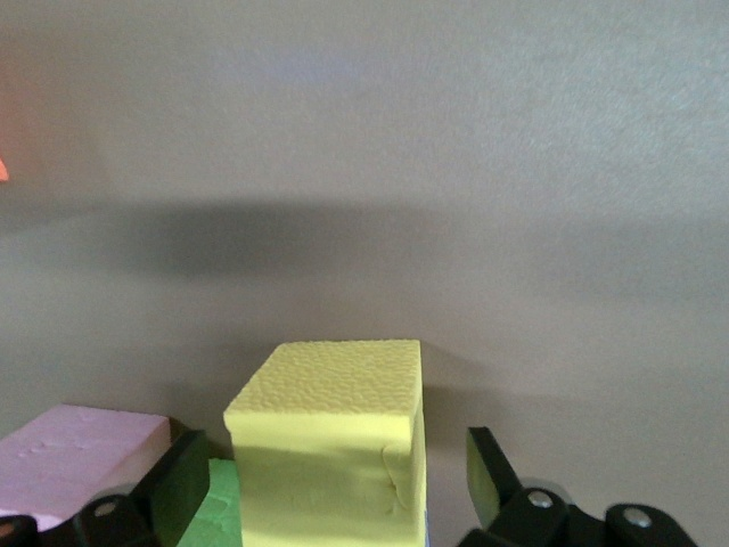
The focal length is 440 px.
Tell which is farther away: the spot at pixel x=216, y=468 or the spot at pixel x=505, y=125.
The spot at pixel x=216, y=468 sits farther back.
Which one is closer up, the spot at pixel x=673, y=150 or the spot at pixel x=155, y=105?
The spot at pixel x=673, y=150 is nearer the lens.
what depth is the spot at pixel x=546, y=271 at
Roughly 6.6 inches.
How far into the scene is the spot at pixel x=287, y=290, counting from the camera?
Somewhere near 7.3 inches.
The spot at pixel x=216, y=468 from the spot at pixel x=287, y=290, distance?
Best guess: 3.7 inches.
